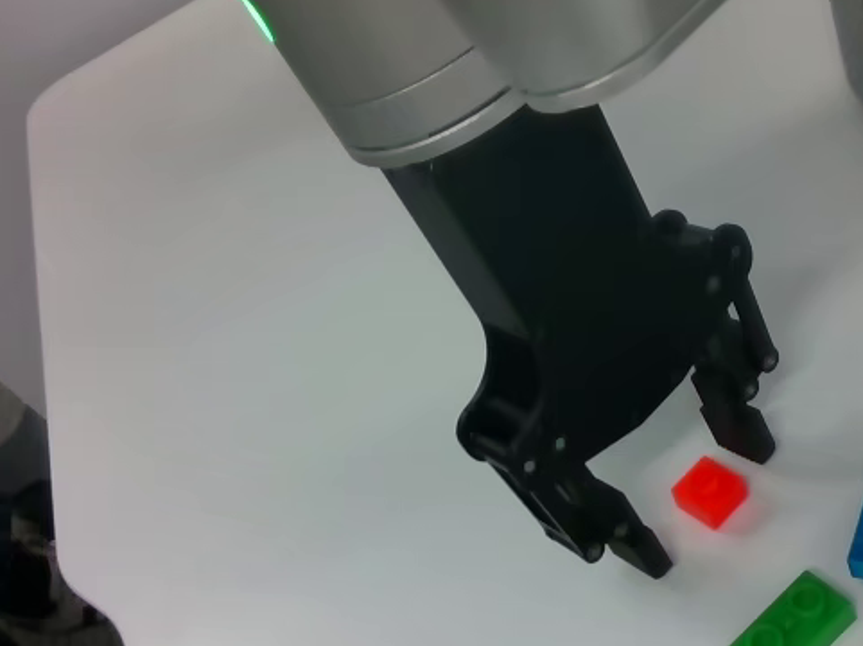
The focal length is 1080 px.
Prompt: Image-space vertical direction needed to move the small green block seen at [808, 616] onto the small red block seen at [711, 490]: up or down?
Response: up

Prompt: Do you think the small red block seen at [711, 490] is narrow enough for the gripper fingers if they open to 0.04 metres? (Y/N)
Response: Y

